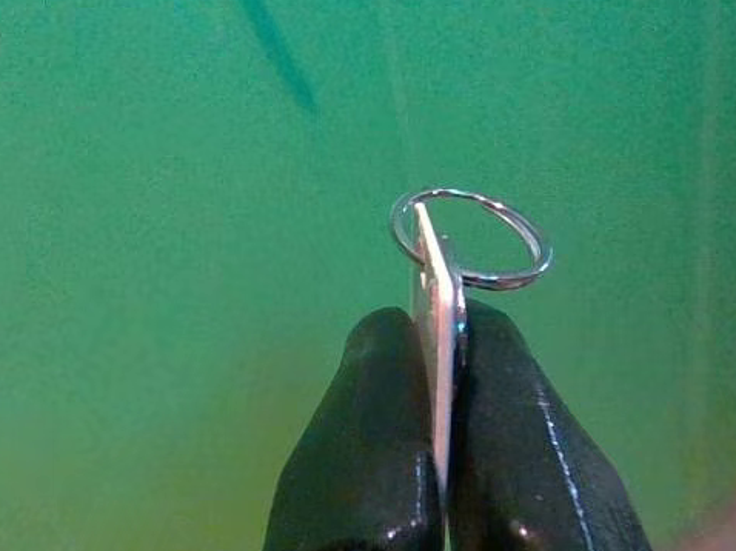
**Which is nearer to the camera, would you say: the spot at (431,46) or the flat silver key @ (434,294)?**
the flat silver key @ (434,294)

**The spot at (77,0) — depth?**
124 mm

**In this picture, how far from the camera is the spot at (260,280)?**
159 mm

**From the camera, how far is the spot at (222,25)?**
137 mm

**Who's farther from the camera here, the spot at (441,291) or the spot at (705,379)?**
the spot at (705,379)

